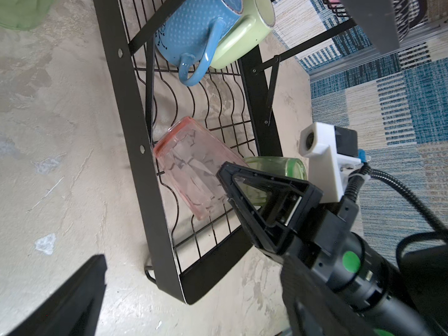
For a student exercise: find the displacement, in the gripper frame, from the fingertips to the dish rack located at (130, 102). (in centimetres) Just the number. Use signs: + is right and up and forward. -6.9, 2.7, 15.9
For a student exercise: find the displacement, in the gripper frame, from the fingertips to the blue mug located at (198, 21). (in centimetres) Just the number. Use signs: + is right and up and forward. 0.4, 10.1, 21.7
